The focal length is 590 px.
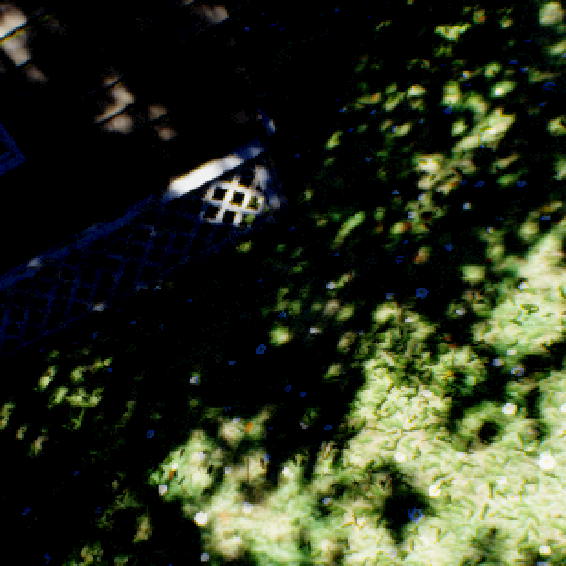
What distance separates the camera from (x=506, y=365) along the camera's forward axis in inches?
187

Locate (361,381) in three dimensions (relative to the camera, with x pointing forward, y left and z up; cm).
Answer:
(494, -62, -85)

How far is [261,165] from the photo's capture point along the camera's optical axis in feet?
20.2

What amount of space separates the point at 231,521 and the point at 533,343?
8.84 ft

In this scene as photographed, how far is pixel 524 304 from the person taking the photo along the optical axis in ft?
16.4

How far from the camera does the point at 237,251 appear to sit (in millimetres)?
6465

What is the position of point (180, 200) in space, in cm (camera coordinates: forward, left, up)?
(612, 110, 82)

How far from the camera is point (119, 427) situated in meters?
5.23

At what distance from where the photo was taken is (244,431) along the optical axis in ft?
16.1

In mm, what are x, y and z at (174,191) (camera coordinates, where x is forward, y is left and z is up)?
(5797, 1091, 861)

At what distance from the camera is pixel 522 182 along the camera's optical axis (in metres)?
6.03

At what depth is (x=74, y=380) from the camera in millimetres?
5866

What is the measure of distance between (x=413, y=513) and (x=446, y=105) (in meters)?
4.86

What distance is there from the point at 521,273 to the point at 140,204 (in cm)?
347

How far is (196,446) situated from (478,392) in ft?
7.50

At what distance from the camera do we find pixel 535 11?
8028 millimetres

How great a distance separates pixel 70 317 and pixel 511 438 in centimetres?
473
